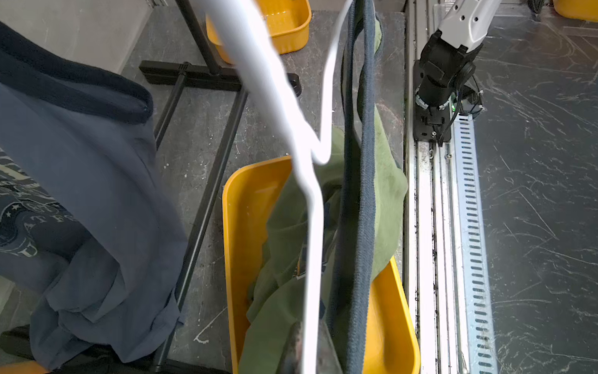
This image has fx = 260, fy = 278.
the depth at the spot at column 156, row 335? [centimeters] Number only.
39.0

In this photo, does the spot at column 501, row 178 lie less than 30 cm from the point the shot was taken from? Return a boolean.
False

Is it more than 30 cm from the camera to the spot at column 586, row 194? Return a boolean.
True

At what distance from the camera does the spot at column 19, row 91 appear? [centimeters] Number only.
17.5

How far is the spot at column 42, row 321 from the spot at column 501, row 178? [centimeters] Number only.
80.7

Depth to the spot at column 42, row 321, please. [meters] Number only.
0.410

